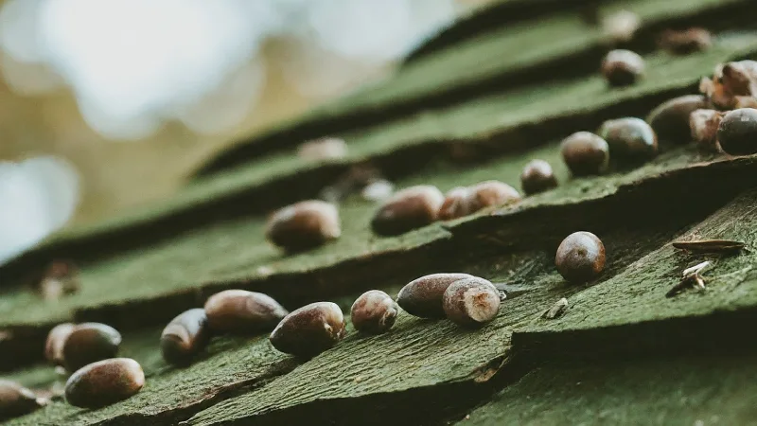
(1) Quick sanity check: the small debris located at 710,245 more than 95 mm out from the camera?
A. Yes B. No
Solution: A. Yes
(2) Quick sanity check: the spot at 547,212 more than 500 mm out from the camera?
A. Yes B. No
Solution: B. No
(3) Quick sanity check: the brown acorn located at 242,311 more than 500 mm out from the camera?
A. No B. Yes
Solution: A. No
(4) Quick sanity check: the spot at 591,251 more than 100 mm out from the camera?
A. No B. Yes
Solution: B. Yes
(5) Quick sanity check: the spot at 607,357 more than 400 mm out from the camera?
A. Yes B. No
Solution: B. No
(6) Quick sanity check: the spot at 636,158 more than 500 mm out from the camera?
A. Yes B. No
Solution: B. No
